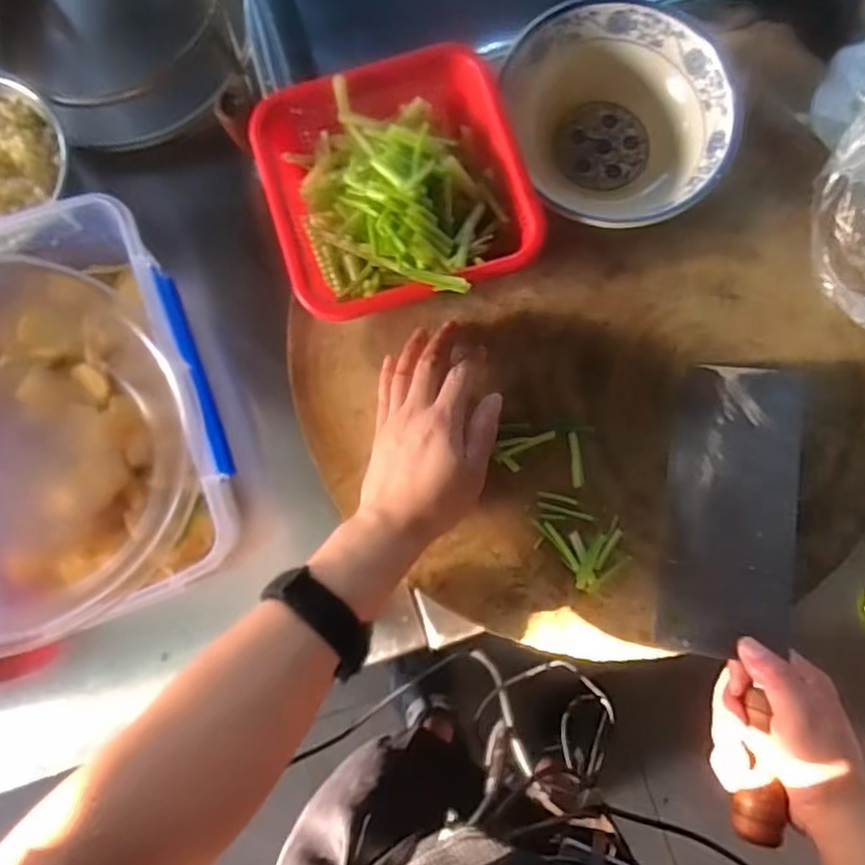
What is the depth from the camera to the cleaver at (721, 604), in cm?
47.2
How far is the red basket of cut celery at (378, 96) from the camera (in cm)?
48.9
